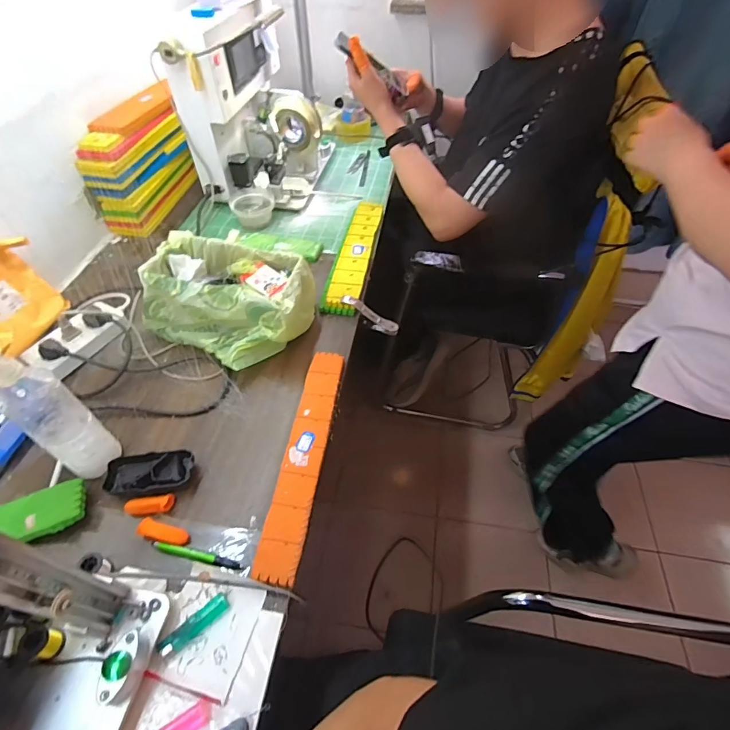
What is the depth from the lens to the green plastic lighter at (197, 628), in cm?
46.0
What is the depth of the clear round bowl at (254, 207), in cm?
97.3
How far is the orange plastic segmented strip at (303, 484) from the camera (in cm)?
58.7
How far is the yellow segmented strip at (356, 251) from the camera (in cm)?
88.1
